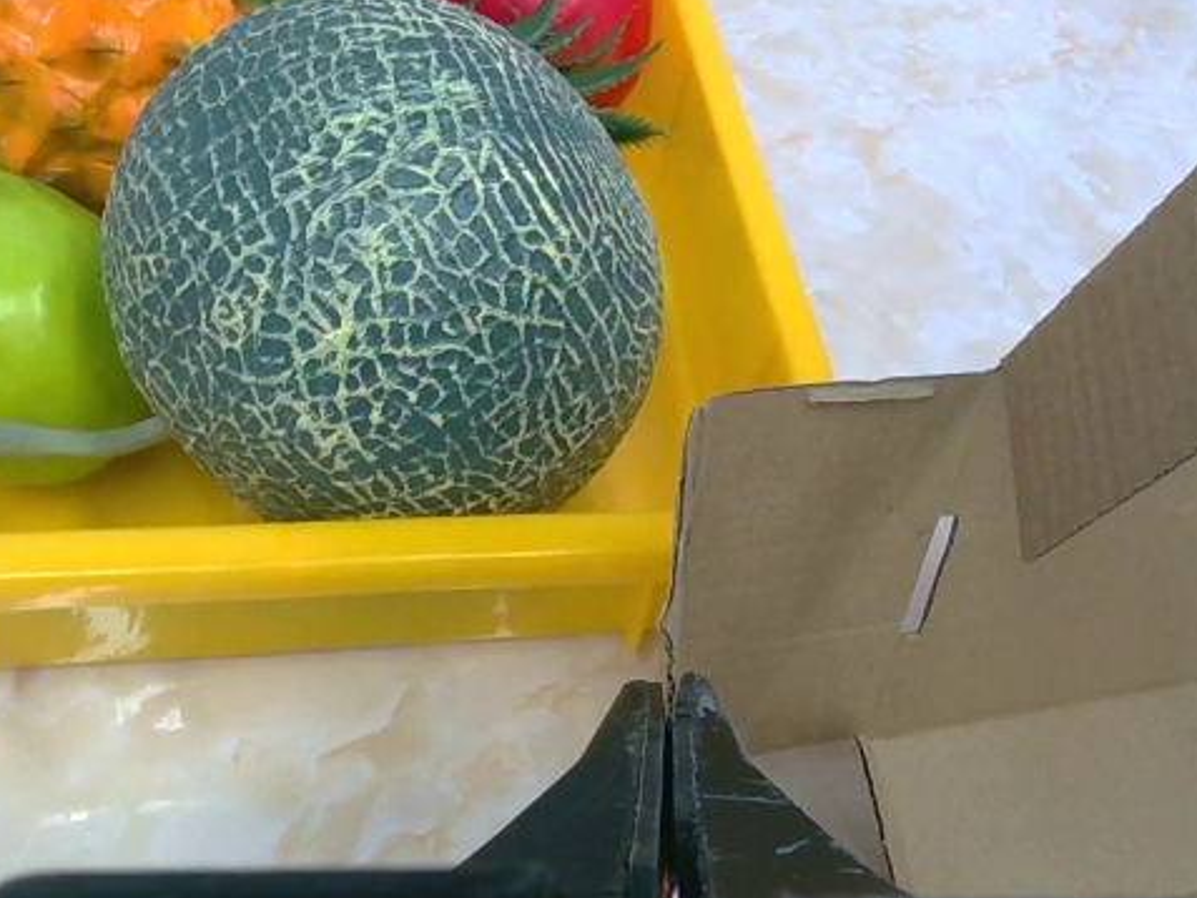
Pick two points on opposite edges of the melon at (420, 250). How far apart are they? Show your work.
Real span ~ 10.9 cm
Edge pixels: (103, 257), (658, 245)
Span in the image = sqrt((658 - 103)**2 + (257 - 245)**2) = 555 px
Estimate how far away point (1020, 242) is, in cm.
38.5
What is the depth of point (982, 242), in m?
0.381
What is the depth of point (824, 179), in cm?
38.7
